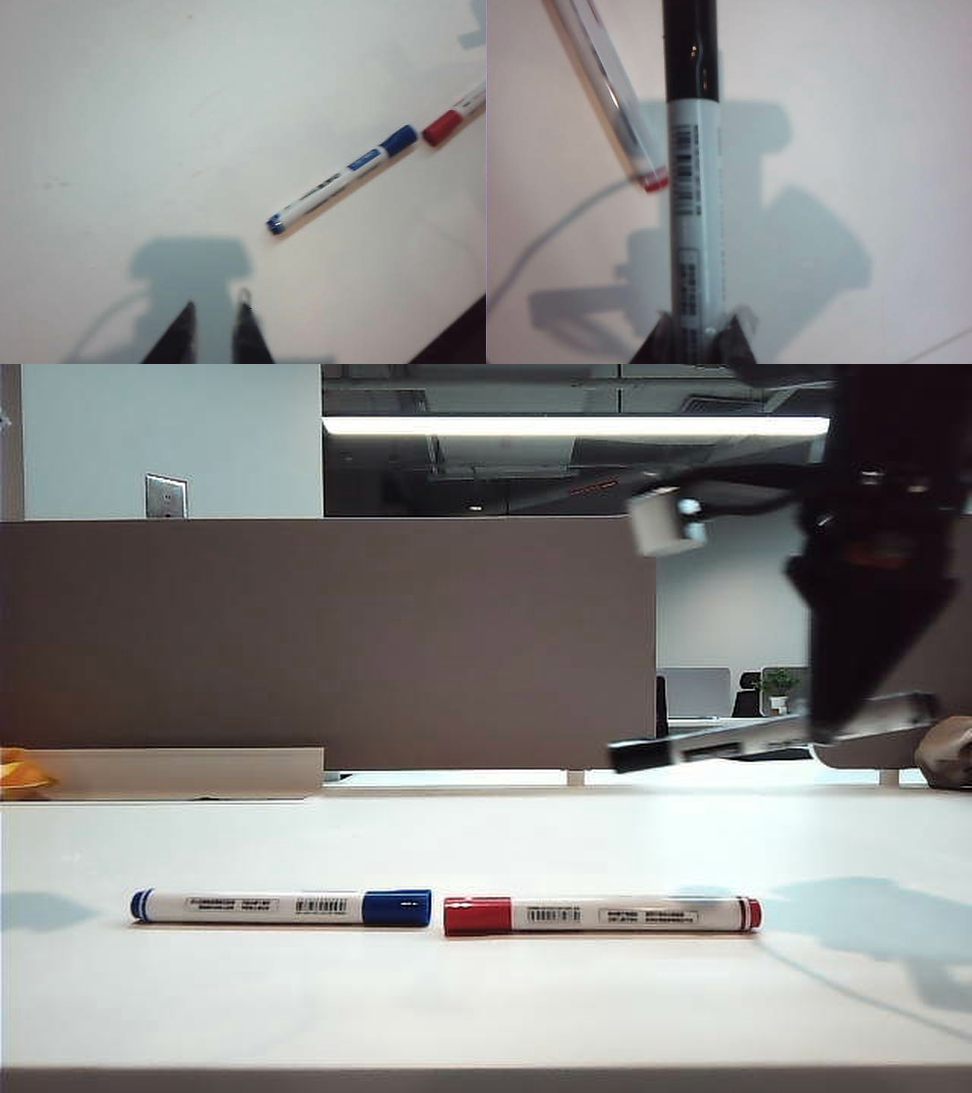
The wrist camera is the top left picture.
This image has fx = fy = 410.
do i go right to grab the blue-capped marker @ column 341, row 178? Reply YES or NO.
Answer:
YES
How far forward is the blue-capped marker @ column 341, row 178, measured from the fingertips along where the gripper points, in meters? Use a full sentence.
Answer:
Depth-wise, along the approach, the blue-capped marker @ column 341, row 178 lies in front of the fingers by 0.216 m.
